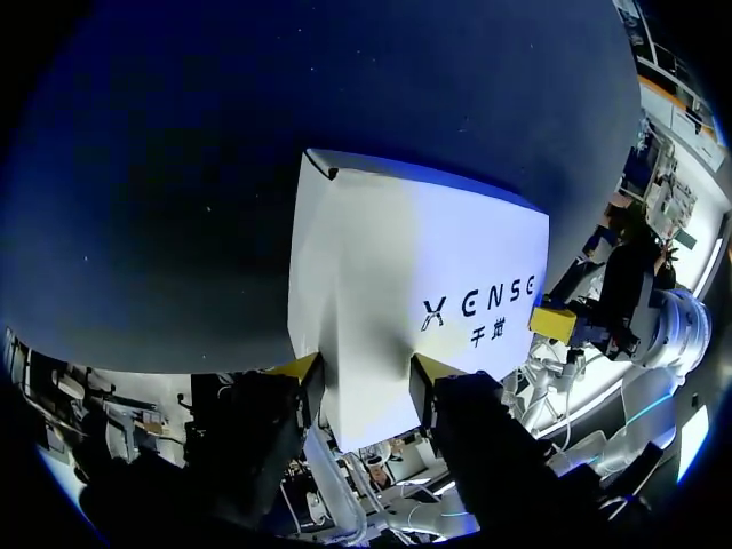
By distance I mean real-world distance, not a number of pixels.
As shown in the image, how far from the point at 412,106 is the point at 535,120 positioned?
126 mm

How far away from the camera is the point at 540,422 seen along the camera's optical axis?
1.25m

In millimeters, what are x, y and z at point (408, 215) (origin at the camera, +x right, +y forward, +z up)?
(16, 93, 21)

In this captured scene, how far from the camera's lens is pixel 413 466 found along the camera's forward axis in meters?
3.81

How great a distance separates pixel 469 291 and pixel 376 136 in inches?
3.75

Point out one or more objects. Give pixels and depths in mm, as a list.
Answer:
- box (412, 297): 102 mm

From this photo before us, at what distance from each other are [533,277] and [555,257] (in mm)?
310

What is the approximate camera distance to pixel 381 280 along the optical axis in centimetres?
9.3

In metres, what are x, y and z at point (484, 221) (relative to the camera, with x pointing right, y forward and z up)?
(0.062, 0.116, 0.025)

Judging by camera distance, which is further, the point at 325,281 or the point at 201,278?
the point at 201,278

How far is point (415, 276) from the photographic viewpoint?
0.10 metres

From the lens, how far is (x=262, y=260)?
0.455 feet

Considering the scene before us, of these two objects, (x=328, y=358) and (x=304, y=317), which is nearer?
(x=328, y=358)

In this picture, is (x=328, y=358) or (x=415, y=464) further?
(x=415, y=464)

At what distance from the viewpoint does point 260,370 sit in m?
0.22

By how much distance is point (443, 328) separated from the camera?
4.52 inches

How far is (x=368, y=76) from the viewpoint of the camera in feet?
0.29

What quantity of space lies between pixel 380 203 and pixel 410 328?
56 millimetres
